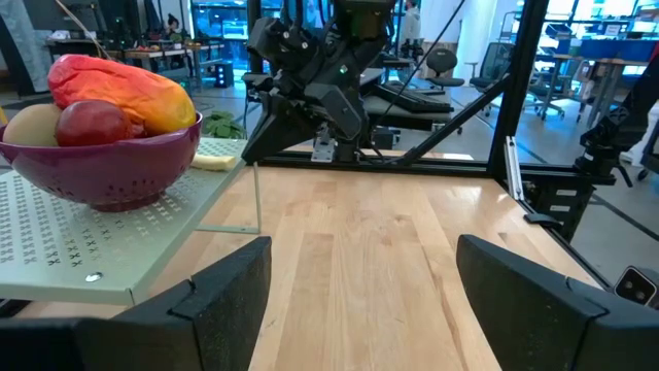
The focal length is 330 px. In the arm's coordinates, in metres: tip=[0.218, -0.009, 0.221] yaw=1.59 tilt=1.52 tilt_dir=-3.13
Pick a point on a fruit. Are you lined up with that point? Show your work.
Fruit: pixel (95, 123)
Spot straight below the gripper: below the image
Offset right in the image ≈ -0.171 m
Offset up in the image ≈ 0.128 m
Image right, in the arm's axes = (cos(yaw), sin(yaw)) = (cos(1.59), sin(1.59)) = (-0.019, 1.000)
Image up, in the arm's axes = (-sin(yaw), cos(yaw)) = (-1.000, -0.019)
Move = offset right × image right + offset up × image up = -0.171 × (-0.019, 1.000) + 0.128 × (-1.000, -0.019) = (-0.125, -0.173) m
Goal = tip + move = (0.218, -0.009) + (-0.125, -0.173) = (0.093, -0.182) m
Length of the move = √((-0.125)² + (-0.173)²) = 0.213 m
Lined up (within 0.02 m)? 0.213 ≥ 0.02, so no
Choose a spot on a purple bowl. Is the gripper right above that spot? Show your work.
Purple bowl: pixel (113, 176)
Spot straight below the gripper: below the image
Offset right in the image ≈ -0.163 m
Offset up in the image ≈ 0.123 m
Image right, in the arm's axes = (cos(yaw), sin(yaw)) = (cos(1.59), sin(1.59)) = (-0.019, 1.000)
Image up, in the arm's axes = (-sin(yaw), cos(yaw)) = (-1.000, -0.019)
Move = offset right × image right + offset up × image up = -0.163 × (-0.019, 1.000) + 0.123 × (-1.000, -0.019) = (-0.120, -0.165) m
Goal = tip + move = (0.218, -0.009) + (-0.120, -0.165) = (0.098, -0.174) m
Length of the move = √((-0.120)² + (-0.165)²) = 0.204 m
Lined up (within 0.02 m)? 0.204 ≥ 0.02, so no
